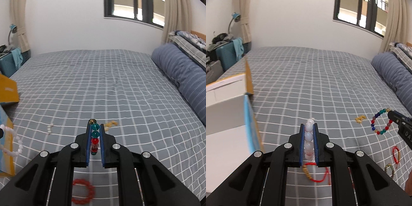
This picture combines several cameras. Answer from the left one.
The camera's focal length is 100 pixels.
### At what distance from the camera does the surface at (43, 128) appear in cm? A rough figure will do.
That's 29 centimetres.

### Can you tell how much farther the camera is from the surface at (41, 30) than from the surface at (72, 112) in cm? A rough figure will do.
My estimate is 38 centimetres.

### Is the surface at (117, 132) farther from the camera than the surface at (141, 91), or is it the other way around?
The surface at (141, 91) is the farther one.

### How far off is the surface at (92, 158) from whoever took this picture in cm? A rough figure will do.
23 centimetres, roughly.

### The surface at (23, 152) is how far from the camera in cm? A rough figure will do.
20 centimetres, roughly.

